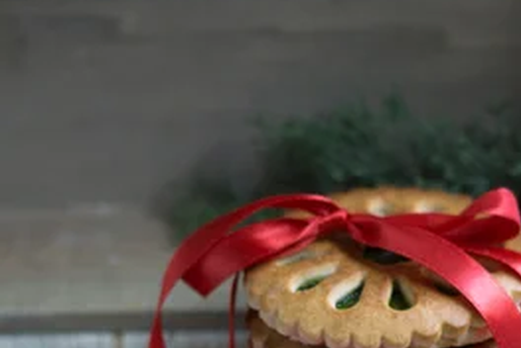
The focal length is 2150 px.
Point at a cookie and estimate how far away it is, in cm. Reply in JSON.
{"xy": [373, 287], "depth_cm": 59.1}
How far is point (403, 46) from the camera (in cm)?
73.4
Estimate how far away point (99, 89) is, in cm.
73.5
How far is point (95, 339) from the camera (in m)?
0.685
